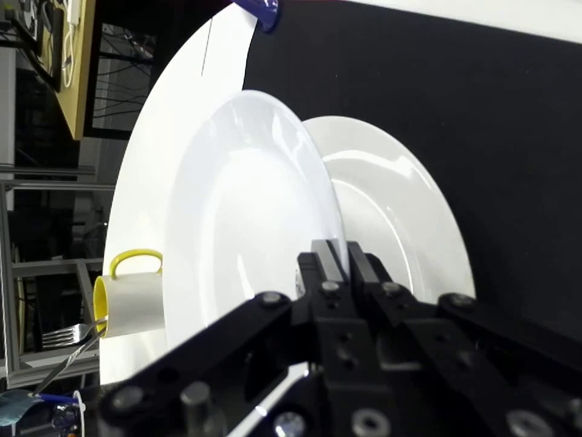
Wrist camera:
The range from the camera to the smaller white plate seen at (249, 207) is 24.5 centimeters.
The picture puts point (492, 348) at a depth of 10.9 centimeters.
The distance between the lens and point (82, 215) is 413.7 centimeters.
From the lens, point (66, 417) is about 65.9 centimeters away.
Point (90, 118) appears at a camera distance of 119.4 centimeters.
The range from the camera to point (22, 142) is 365.4 centimeters.
